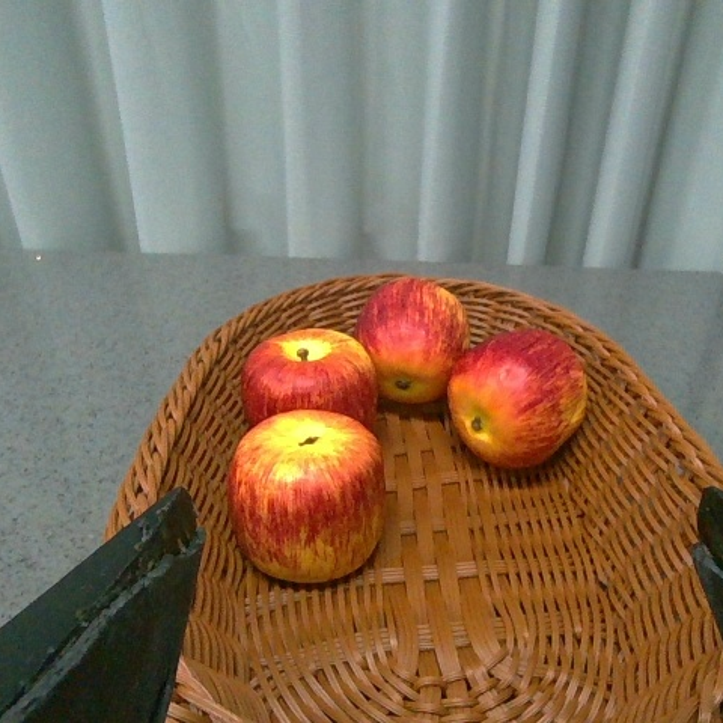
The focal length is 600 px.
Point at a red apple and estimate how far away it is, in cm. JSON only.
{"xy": [410, 327], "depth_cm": 34.2}
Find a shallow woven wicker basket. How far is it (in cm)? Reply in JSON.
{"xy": [518, 595], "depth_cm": 25.6}
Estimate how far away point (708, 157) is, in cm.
60.3
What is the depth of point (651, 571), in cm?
24.4
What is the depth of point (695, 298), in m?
0.580
